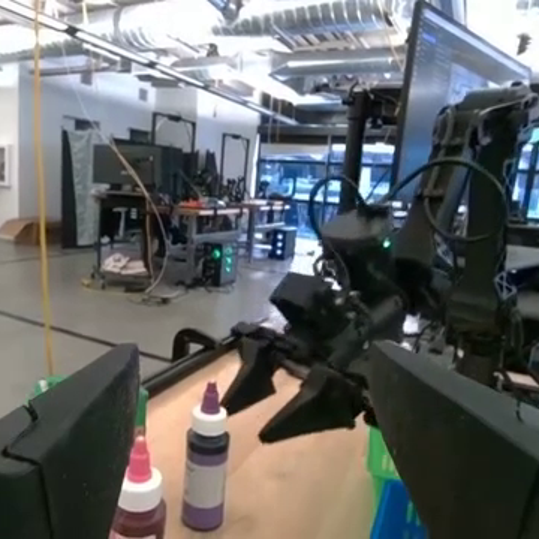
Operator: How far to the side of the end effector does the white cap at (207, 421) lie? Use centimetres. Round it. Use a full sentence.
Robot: In the left-right direction, the white cap at (207, 421) is displaced from the claw by 1 centimetre to the left.
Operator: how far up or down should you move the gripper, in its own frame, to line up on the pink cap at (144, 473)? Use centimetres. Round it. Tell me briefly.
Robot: You'd move 15 centimetres down.
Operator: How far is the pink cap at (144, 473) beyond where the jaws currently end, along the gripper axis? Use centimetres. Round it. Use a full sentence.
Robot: The pink cap at (144, 473) lies ahead of the gripper tips, along the gripper axis, by 13 centimetres.
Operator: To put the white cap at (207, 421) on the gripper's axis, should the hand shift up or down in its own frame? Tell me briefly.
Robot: The gripper should go down.
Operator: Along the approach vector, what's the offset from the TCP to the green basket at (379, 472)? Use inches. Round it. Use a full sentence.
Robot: Along the tool axis, the green basket at (379, 472) sits beyond the tool tip by 8 inches.
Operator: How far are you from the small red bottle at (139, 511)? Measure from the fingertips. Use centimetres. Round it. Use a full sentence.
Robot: The small red bottle at (139, 511) sits 22 centimetres from the gripper's fingertips.
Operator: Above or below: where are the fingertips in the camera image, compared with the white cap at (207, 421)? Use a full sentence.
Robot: The fingertips appear above the white cap at (207, 421) in the camera image.
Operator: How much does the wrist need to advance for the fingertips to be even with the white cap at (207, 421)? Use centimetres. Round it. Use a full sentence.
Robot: Ignoring sideways offset, the white cap at (207, 421) is ahead of the fingertips along the tool axis by 21 centimetres.
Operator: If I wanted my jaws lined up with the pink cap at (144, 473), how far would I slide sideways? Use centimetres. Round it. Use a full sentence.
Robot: The arm's lateral step to align the jaws with the pink cap at (144, 473) is 5 centimetres to the left.
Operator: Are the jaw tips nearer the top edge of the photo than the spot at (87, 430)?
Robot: Yes.
